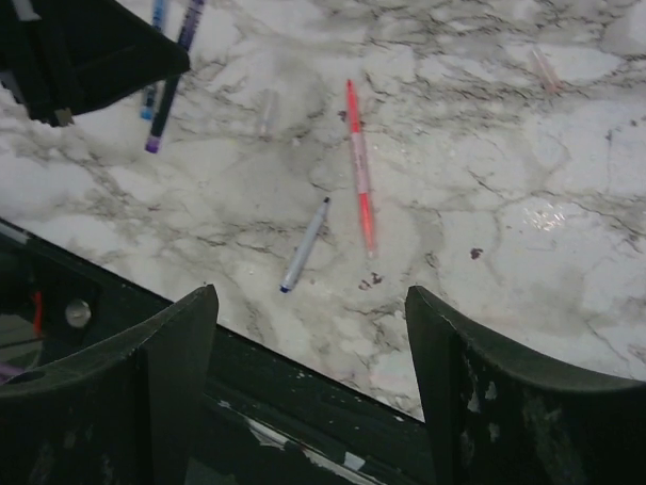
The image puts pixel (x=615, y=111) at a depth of 28.7 centimetres.
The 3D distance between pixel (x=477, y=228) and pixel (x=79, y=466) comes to 29.6 centimetres.
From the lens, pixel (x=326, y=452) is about 35.3 centimetres away.
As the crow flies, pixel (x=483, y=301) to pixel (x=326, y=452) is 18.3 centimetres.
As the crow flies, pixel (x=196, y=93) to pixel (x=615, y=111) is 33.7 centimetres.
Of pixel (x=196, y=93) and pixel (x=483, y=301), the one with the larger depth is pixel (x=196, y=93).
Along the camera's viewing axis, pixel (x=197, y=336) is 12.6 centimetres out.
